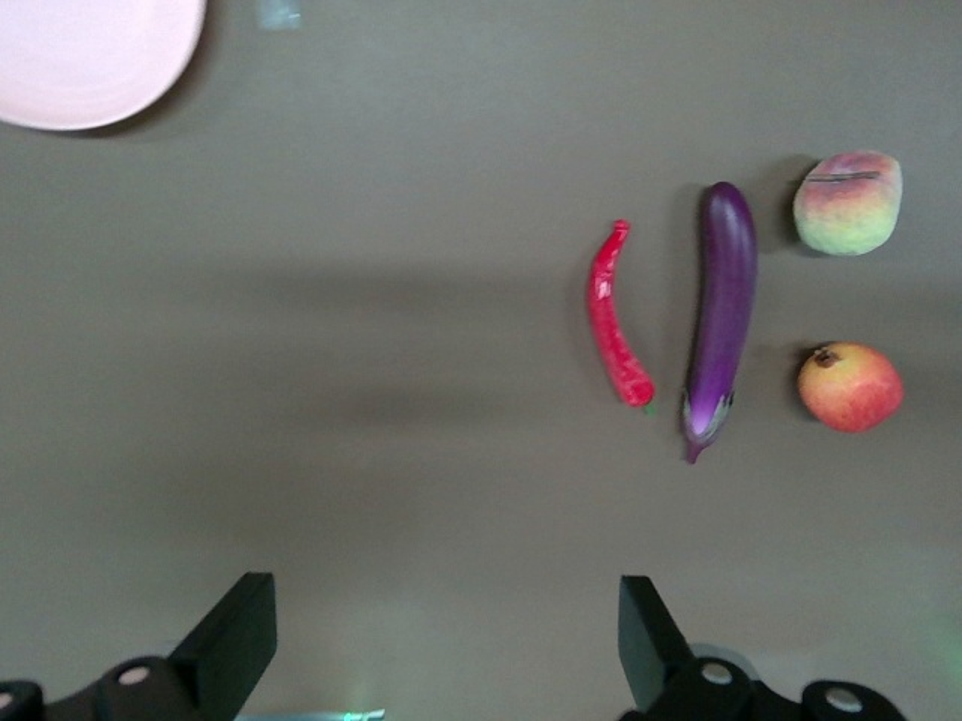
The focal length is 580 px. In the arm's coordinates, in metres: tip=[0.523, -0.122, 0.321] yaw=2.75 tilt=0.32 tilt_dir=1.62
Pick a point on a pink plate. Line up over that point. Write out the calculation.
Pink plate: at (84, 57)
Going straight down, the gripper lands at: (414, 297)
Error right in the picture: about -0.202 m
Error up in the picture: about 0.173 m
Picture right, in the arm's axes = (cos(yaw), sin(yaw)) = (cos(2.75), sin(2.75)) = (-0.924, 0.382)
Picture up, in the arm's axes = (-sin(yaw), cos(yaw)) = (-0.382, -0.924)
Move = error right * picture right + error up * picture up = -0.202 * (-0.924, 0.382) + 0.173 * (-0.382, -0.924) = (0.121, -0.237) m
New position = tip + move = (0.523, -0.122) + (0.121, -0.237) = (0.644, -0.359) m
Length of the move = sqrt(0.121^2 + (-0.237)^2) = 0.266 m
Already lined up (within 0.02 m)? 0.266 >= 0.02, so no
